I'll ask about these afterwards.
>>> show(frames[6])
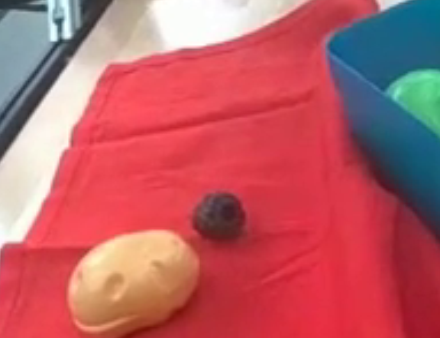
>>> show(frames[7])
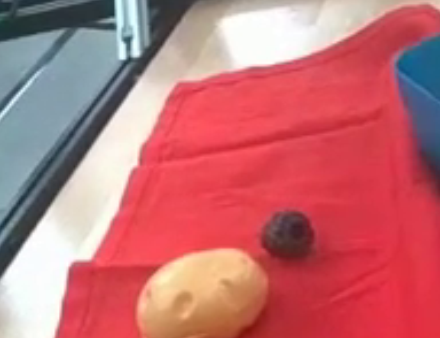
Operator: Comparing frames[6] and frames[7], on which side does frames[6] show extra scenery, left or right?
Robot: Right
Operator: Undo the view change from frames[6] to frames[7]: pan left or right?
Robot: Right
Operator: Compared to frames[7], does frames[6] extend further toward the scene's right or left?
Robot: Right
